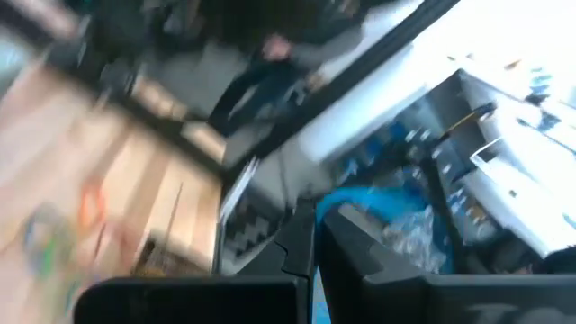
As for pixel 238,249 and pixel 317,139, the farther away is pixel 317,139.
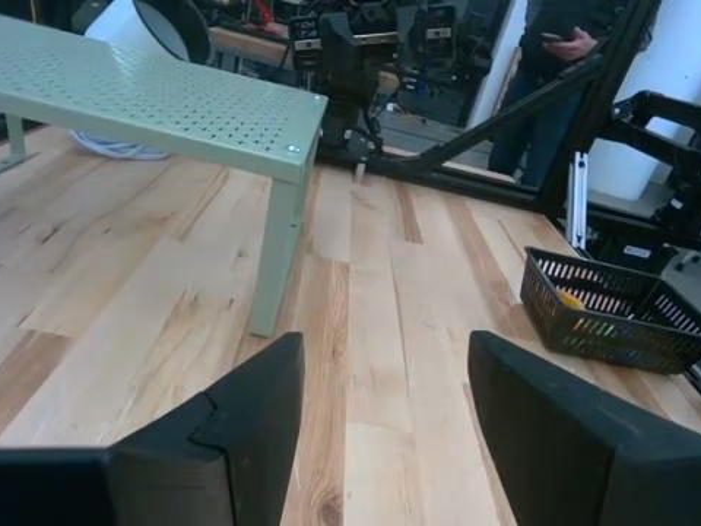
As for pixel 130,124 and pixel 9,158, the farther away is pixel 9,158.
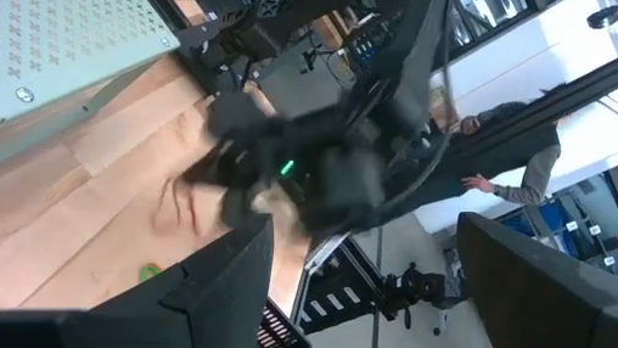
As for pixel 556,337 and pixel 370,251, the farther away is pixel 370,251.
